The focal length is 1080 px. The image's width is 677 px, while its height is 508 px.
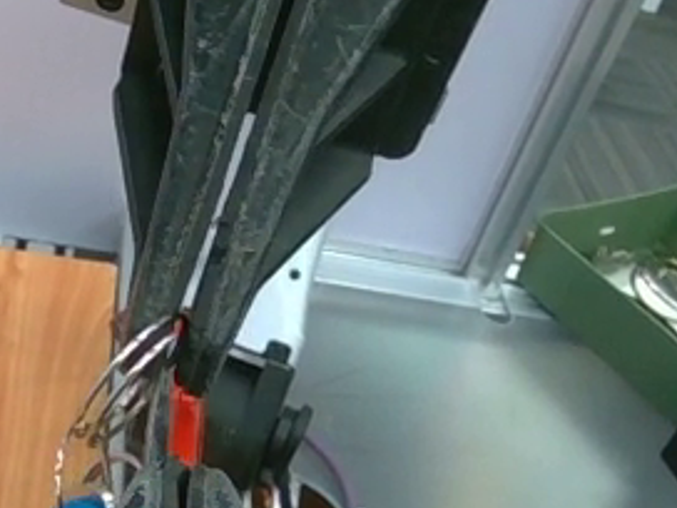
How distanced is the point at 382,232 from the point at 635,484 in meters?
0.273

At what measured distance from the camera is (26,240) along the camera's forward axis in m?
0.856

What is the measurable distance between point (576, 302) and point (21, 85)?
458 millimetres

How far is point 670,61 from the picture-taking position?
12.637ft

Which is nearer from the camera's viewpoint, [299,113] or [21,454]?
[299,113]

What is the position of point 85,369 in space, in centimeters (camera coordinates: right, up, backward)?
(-16.9, -7.7, -70.0)

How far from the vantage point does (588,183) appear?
118.35 inches

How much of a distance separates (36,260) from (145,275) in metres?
0.650

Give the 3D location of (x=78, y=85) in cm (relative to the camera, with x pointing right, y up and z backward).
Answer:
(-19.2, 12.3, -78.6)

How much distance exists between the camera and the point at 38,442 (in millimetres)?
639

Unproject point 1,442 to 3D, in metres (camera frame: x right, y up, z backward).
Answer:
(-0.206, -0.114, -0.630)

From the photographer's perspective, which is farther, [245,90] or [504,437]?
[504,437]

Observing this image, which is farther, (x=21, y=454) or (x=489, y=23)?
(x=489, y=23)

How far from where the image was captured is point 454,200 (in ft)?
2.879

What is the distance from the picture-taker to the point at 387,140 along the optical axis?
219 millimetres

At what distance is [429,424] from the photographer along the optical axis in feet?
2.477

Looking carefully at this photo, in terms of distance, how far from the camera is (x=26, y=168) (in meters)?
0.821

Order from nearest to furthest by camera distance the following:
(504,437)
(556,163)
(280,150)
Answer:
(280,150) < (504,437) < (556,163)

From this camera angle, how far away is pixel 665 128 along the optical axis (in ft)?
11.215

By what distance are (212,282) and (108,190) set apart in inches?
27.87

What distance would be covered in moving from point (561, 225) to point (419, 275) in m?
0.122

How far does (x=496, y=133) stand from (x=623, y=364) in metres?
0.202

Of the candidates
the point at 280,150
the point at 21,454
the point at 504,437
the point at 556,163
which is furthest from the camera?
the point at 556,163
